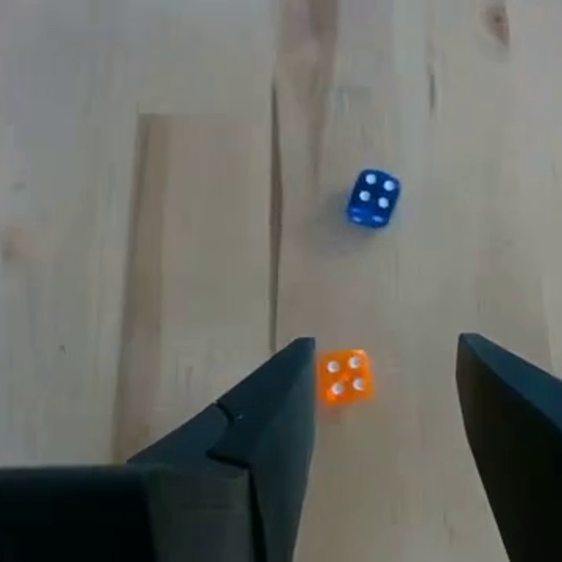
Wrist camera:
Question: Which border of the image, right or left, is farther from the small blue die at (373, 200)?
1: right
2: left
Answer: 2

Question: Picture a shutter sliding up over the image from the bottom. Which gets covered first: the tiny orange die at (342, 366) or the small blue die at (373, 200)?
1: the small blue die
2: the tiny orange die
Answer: 2

